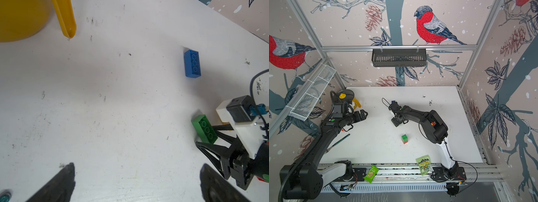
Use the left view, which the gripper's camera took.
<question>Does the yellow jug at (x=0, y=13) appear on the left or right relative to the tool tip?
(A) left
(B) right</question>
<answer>(A) left</answer>
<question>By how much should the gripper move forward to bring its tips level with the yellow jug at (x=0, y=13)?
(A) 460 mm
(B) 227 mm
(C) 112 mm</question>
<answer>(C) 112 mm</answer>
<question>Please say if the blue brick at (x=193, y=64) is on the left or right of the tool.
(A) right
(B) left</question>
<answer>(A) right</answer>
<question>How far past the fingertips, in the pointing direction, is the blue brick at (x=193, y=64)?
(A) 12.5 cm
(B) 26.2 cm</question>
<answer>(B) 26.2 cm</answer>
